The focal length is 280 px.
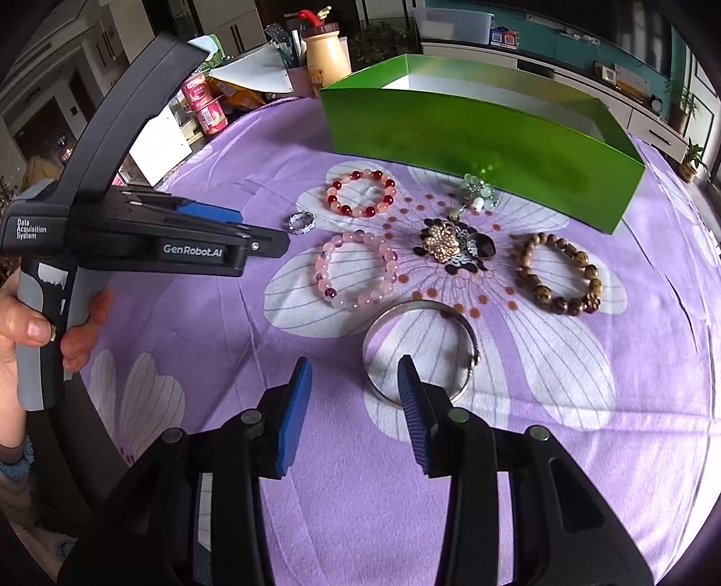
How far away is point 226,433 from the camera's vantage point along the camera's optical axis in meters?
0.068

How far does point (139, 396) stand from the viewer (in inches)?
5.71

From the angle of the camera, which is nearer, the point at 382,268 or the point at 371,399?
the point at 371,399

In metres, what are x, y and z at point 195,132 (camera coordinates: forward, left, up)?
(0.426, 0.329, 0.328)

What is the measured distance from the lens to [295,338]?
6.08 inches

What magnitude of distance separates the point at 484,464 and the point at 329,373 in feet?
0.319

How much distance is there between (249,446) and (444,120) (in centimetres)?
22.6

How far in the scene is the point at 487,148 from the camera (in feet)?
0.567

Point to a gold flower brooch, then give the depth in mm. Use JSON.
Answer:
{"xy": [455, 246], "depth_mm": 164}

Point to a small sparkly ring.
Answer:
(301, 222)

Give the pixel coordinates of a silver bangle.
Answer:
(422, 354)

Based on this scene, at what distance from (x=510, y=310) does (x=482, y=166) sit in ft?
0.399

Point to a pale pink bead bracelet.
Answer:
(358, 271)

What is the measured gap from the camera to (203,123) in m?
0.387

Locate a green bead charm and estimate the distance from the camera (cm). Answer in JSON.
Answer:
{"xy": [480, 192], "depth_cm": 18.1}

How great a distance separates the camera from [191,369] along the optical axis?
5.98 inches

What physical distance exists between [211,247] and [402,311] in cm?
10.4

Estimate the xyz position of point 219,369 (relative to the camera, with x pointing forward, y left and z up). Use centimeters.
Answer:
(15.0, 8.3, -4.6)

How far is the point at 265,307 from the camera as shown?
0.555 ft

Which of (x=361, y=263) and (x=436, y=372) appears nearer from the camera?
(x=436, y=372)

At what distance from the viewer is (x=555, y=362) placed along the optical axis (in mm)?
120

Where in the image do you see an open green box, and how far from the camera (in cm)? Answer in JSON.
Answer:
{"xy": [473, 144], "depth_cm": 17.7}

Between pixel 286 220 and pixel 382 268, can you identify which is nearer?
pixel 382 268
